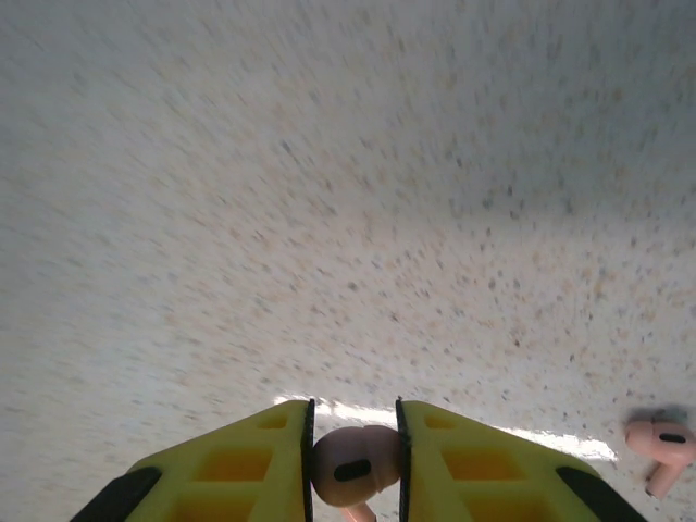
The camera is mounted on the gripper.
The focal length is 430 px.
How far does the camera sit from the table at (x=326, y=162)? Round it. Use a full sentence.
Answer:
From the viewpoint of this photo, the table at (x=326, y=162) is 8 inches away.
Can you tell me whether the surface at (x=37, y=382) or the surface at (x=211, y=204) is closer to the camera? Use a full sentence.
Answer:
From the camera's viewpoint, the closer of the surface at (x=37, y=382) and the surface at (x=211, y=204) is the surface at (x=211, y=204).
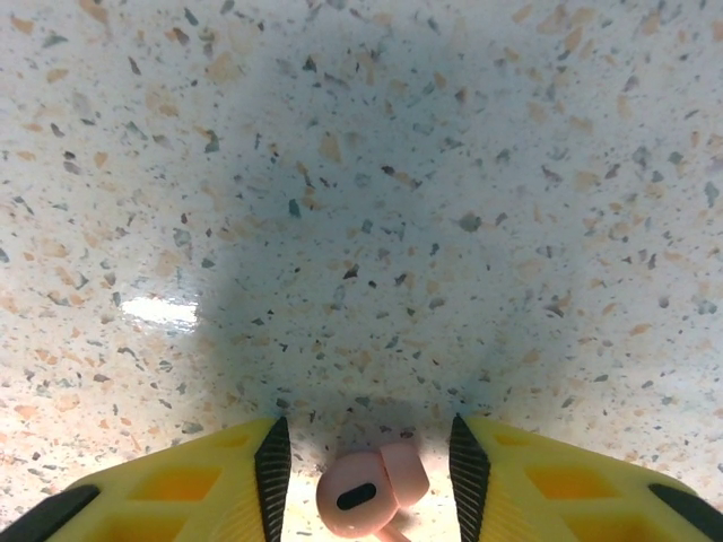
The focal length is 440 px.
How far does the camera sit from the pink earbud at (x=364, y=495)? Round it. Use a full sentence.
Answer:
From the viewpoint of this photo, the pink earbud at (x=364, y=495) is 3 inches away.
